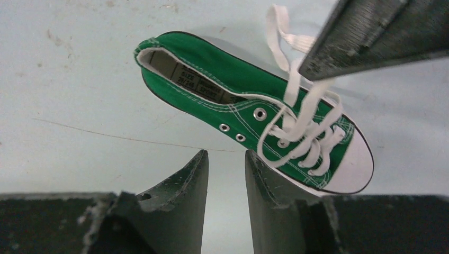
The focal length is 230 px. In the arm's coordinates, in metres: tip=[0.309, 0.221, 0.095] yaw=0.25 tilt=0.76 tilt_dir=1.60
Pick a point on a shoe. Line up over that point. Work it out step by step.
Shoe: pixel (283, 118)
Where the gripper would land: (208, 132)
Offset right in the image ≈ 0.051 m
Offset up in the image ≈ 0.020 m
Image right, in the arm's axes = (cos(yaw), sin(yaw)) = (cos(0.25), sin(0.25)) = (0.969, 0.247)
Image up, in the arm's axes = (-sin(yaw), cos(yaw)) = (-0.247, 0.969)
Move = offset right × image right + offset up × image up = 0.051 × (0.969, 0.247) + 0.020 × (-0.247, 0.969) = (0.044, 0.032) m
Goal = tip + move = (0.309, 0.221) + (0.044, 0.032) = (0.353, 0.253) m
Distance to move = √(0.044² + 0.032²) = 0.054 m
Lined up before the move (within 0.02 m)? 0.054 ≥ 0.02, so no
